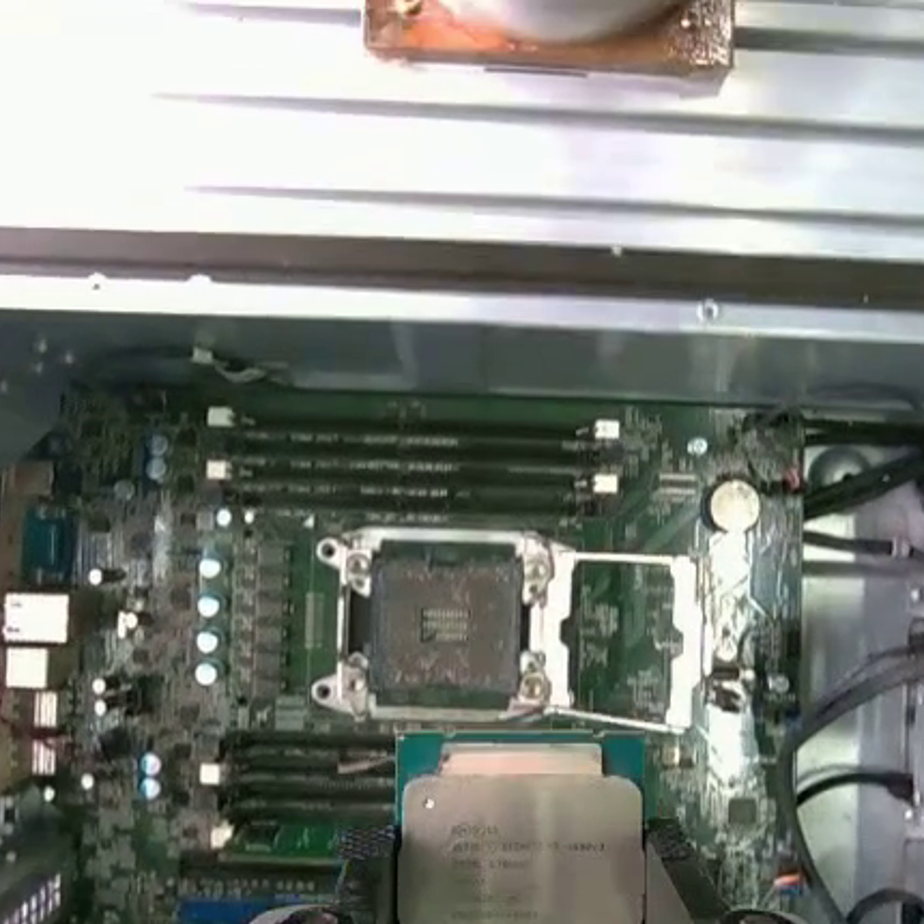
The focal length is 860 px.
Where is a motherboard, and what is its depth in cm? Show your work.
Position in the image: (316, 574)
Edge pixels: (78, 661), (793, 661)
Apparent span = 793 - 78 = 715 px
Real span ~ 28.4 cm
Depth = focal length * real span / apparent span = 860 * 28.4 / 715 = 34.2 cm
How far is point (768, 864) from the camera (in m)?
0.34
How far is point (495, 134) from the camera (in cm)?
36.6
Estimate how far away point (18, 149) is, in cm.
35.8
